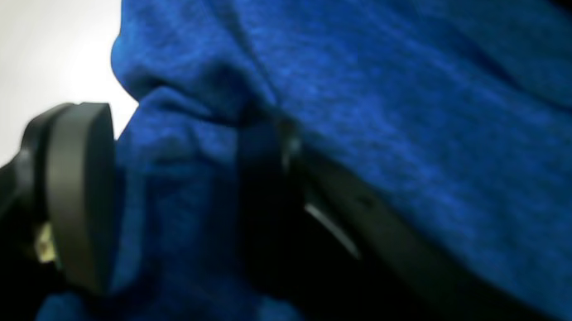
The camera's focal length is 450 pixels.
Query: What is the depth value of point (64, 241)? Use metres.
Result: 0.078
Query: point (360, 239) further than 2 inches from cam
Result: yes
